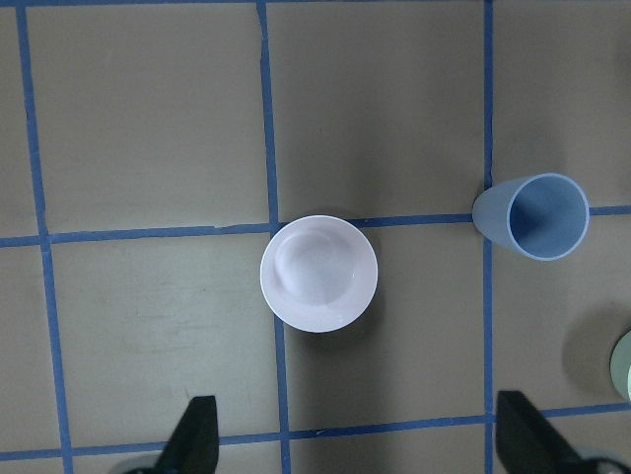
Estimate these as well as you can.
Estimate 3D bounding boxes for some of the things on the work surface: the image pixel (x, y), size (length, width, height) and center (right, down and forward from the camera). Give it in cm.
- blue cup: [545, 216]; [7.8, 7.6, 10.2]; [20.7, -2.3, 46.0] cm
- white plate: [318, 274]; [11.8, 11.7, 3.4]; [0.3, 3.8, 48.7] cm

